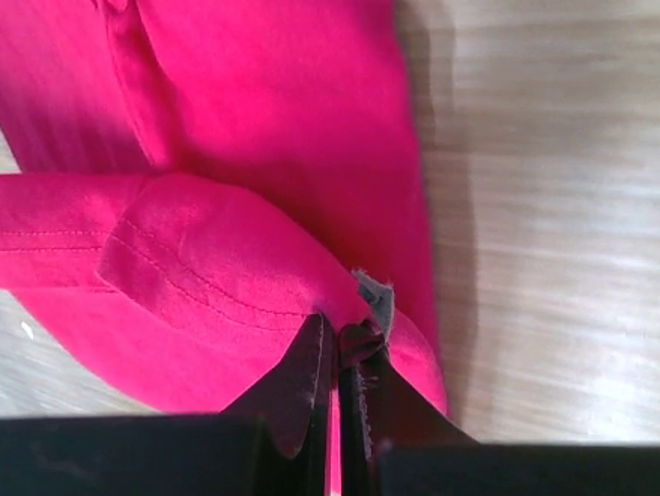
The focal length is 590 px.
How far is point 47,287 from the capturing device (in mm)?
229

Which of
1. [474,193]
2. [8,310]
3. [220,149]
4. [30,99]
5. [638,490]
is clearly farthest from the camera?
[8,310]

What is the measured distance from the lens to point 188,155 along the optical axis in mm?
208

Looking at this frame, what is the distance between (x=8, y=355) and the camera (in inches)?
18.89

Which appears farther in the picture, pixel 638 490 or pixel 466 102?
pixel 466 102

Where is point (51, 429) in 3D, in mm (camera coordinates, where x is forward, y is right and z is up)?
(35, -16, -11)

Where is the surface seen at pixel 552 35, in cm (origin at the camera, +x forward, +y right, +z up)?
(13.6, 5.2, 5.0)

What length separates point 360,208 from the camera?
0.18m

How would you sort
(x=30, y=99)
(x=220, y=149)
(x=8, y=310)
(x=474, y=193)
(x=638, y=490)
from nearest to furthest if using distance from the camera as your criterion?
1. (x=638, y=490)
2. (x=474, y=193)
3. (x=220, y=149)
4. (x=30, y=99)
5. (x=8, y=310)

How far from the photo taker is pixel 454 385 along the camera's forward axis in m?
0.23

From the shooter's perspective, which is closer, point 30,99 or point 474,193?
point 474,193

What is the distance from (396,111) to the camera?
0.524 ft

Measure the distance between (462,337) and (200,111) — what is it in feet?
0.39

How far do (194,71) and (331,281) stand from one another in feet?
0.28

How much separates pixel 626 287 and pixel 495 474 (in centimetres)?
15.2

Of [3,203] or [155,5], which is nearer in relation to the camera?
[155,5]

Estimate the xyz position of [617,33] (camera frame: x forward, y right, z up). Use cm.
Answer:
(12.9, 6.4, 4.8)

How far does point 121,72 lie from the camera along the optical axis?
7.80 inches

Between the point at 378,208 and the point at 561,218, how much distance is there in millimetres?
53

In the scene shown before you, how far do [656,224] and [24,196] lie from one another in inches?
8.21

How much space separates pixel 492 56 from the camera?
0.15 metres

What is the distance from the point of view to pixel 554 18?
0.13 metres

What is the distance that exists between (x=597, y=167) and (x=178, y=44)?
12.6 cm
